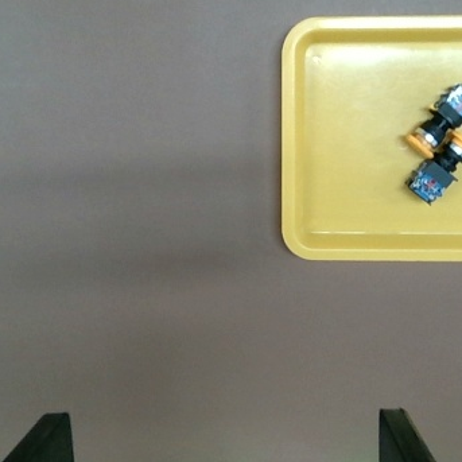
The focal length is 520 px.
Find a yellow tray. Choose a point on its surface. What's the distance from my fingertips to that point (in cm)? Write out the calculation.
Where the fingertips would meet: at (225, 419), depth ≈ 16.4 cm
Yellow tray: at (363, 80), depth ≈ 57.4 cm
Forward = object depth − fingertip depth = 57.4 − 16.4 = 41.0 cm
Right of the fingertips ≈ 12.4 cm
Down from the fingertips ≈ -22.5 cm
Straight-line distance = √(forward² + right² + down²) = √(41.0² + 12.4² + (-22.5)²) = 48.4 cm
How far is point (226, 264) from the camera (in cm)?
64.1
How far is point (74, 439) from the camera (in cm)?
72.4
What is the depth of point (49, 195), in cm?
62.9
